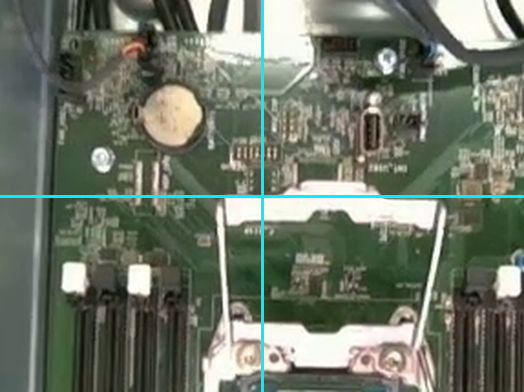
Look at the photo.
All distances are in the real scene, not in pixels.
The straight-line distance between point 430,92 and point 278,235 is 3 in.
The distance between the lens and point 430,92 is 10 in.
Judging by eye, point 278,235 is 9 in from the camera.
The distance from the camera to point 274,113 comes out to 10 in.
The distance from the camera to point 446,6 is 10 in.
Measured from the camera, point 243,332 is 9 in away.
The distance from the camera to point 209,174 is 10 in.
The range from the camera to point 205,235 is 10 in.
